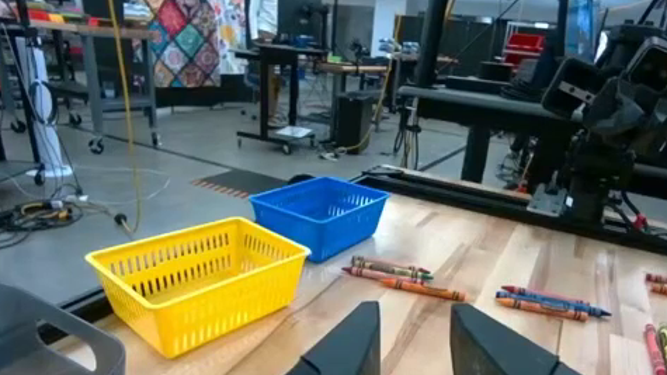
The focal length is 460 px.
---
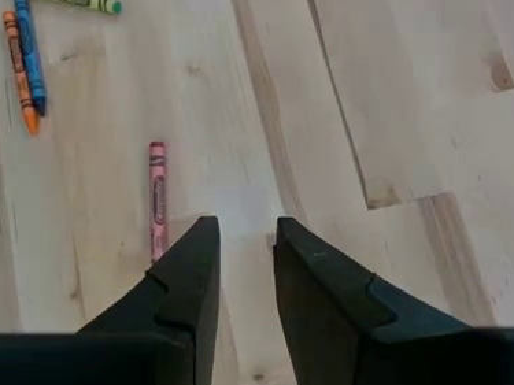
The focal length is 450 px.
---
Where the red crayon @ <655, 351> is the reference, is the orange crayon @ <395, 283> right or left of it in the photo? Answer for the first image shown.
left
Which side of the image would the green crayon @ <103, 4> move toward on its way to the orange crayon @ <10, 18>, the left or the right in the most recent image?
left
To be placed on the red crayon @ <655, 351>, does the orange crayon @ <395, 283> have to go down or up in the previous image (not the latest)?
down
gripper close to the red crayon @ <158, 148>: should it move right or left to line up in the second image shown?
left
